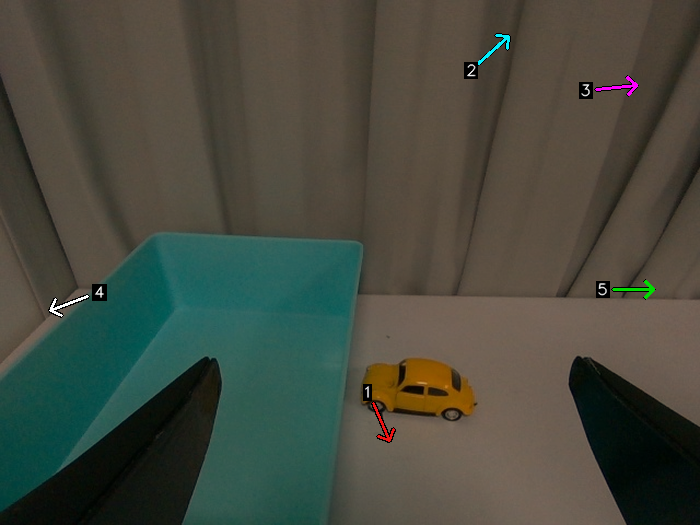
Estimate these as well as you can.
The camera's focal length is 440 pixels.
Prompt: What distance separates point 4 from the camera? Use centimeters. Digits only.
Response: 53.2

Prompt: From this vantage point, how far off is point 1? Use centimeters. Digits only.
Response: 38.7

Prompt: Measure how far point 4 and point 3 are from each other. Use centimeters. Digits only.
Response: 69.4

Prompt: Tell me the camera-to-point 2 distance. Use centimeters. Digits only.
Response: 39.9

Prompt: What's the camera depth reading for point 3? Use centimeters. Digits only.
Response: 41.9

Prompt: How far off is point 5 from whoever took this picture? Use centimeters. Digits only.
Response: 56.0

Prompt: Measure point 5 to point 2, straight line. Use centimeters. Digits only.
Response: 38.1

